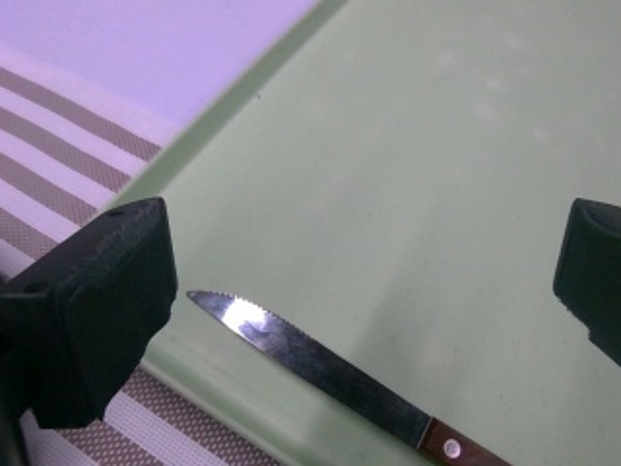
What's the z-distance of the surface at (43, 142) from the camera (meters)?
~0.233 meters
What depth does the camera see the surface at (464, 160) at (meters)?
~0.221 meters
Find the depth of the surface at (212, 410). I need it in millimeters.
~150 millimeters
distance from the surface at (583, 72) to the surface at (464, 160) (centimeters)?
~11.5 centimeters
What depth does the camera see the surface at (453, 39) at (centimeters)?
~27.1 centimeters
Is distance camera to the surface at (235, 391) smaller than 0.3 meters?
yes
